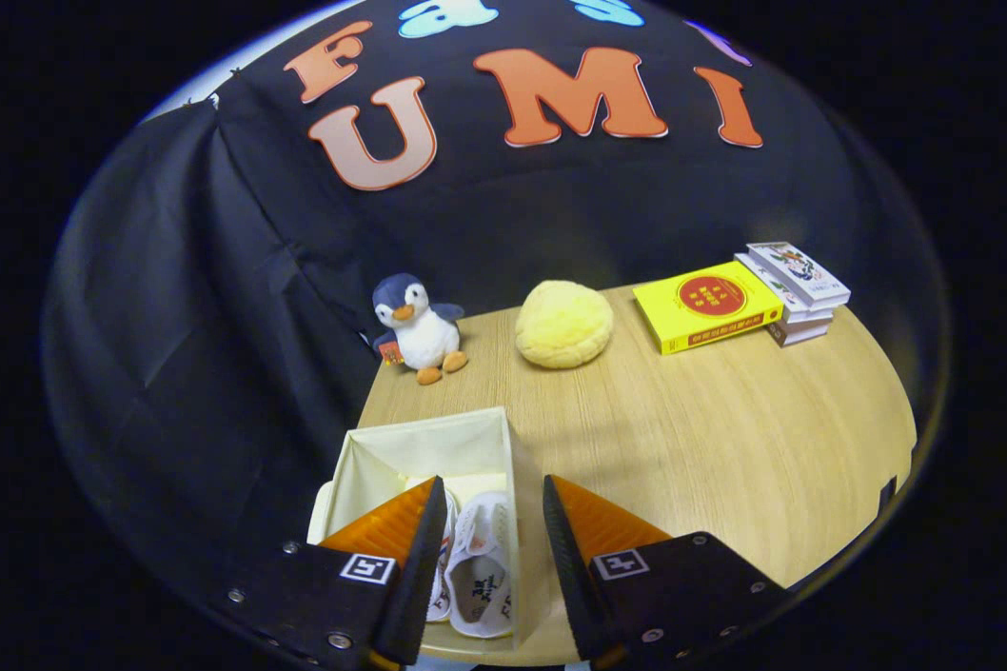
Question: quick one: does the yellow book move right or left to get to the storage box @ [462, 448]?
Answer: Left

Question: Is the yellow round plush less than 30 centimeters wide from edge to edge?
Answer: Yes

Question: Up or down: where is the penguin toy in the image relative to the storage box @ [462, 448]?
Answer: Up

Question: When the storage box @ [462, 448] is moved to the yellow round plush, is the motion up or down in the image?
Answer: Up

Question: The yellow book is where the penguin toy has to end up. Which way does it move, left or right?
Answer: Right

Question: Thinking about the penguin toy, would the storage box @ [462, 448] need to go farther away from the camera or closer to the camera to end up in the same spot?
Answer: Farther

